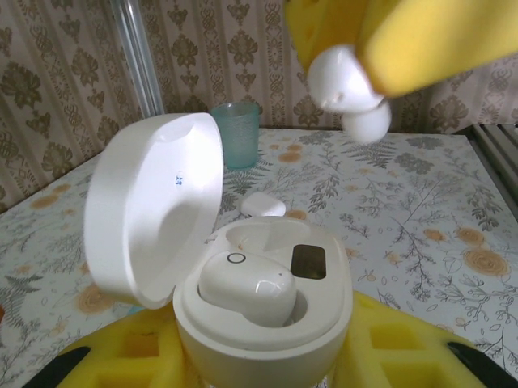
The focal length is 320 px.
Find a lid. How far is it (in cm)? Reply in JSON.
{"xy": [179, 202], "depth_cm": 8.8}
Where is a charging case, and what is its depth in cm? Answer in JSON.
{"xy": [164, 179], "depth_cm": 8.1}
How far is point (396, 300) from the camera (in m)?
0.292
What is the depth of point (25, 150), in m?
0.524
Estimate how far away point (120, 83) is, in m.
0.715
